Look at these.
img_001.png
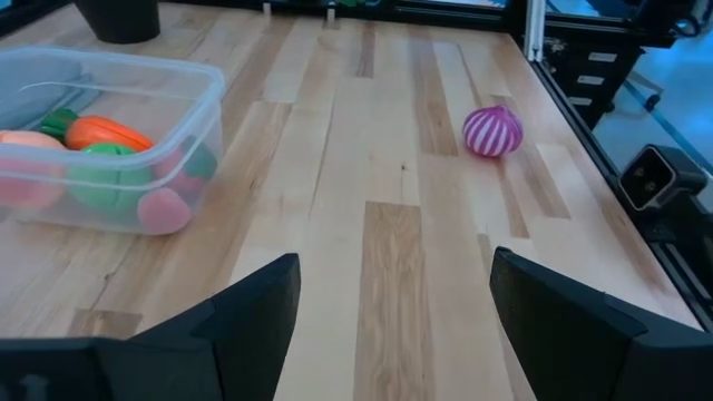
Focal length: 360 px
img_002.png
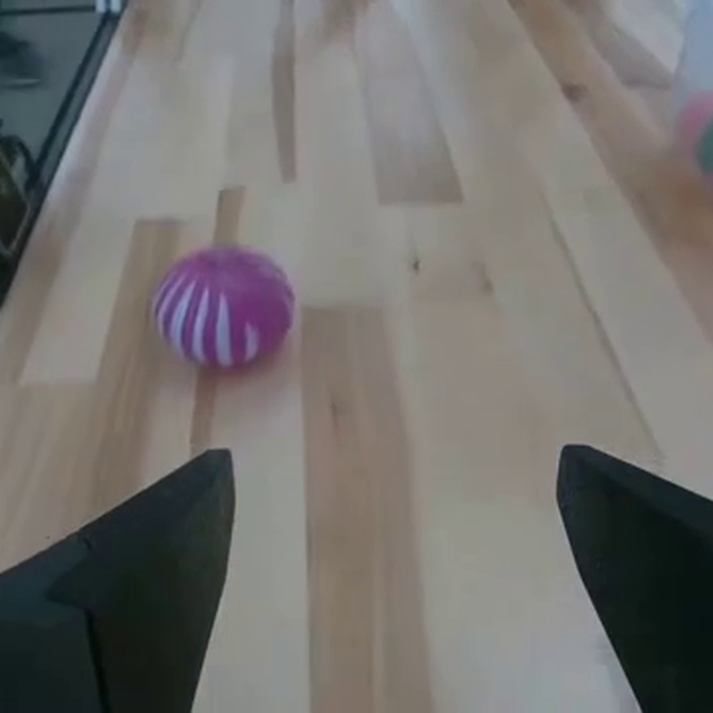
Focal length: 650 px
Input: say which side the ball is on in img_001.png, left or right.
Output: Right
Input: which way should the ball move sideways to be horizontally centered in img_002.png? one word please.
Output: Right
